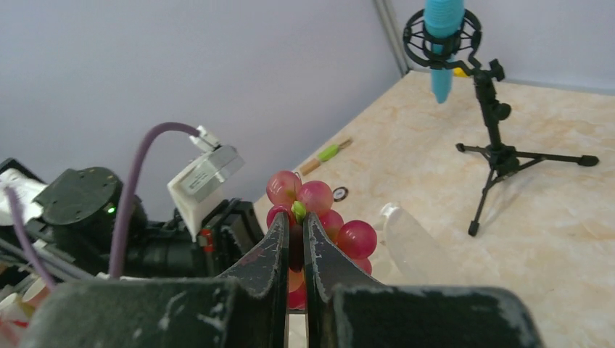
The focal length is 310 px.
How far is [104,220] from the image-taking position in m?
0.25

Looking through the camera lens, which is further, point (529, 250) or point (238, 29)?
point (238, 29)

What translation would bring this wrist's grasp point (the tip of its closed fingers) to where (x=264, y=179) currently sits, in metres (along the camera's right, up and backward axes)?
(-0.115, 0.012, -0.712)

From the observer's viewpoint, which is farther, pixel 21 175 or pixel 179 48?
pixel 179 48

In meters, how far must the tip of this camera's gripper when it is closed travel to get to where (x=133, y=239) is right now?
0.20

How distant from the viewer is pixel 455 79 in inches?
29.33

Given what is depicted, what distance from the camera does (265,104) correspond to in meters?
0.79

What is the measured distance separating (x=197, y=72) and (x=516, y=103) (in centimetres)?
65.7

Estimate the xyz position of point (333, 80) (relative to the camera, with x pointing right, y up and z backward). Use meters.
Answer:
(0.069, 0.257, -0.846)

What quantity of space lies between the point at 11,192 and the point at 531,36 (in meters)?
0.85

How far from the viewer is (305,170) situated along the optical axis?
77.3cm

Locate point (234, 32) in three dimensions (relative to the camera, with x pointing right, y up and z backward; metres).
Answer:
(-0.163, 0.320, -0.694)

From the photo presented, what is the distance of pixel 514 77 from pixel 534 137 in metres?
0.21

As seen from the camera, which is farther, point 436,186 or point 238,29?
point 238,29

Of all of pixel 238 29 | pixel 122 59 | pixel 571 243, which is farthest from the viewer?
pixel 238 29

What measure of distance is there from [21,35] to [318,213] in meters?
0.70

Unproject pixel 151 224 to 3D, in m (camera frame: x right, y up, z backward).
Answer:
(-0.147, -0.046, -0.295)

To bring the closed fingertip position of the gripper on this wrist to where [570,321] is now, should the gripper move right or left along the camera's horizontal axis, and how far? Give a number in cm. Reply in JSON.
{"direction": "right", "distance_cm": 28.7}

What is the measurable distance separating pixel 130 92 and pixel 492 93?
65.8 cm

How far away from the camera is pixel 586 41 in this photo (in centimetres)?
51.5

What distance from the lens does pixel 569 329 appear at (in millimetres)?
331

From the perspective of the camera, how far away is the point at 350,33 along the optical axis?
0.82 metres

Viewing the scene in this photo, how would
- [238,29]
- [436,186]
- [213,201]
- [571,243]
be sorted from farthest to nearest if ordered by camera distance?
[238,29] → [436,186] → [571,243] → [213,201]

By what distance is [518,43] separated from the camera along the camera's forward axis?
0.61 m

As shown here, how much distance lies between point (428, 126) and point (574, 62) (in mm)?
263

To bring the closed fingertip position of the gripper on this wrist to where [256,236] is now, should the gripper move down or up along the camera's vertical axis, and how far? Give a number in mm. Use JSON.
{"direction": "down", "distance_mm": 36}

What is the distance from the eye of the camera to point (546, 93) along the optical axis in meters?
0.57
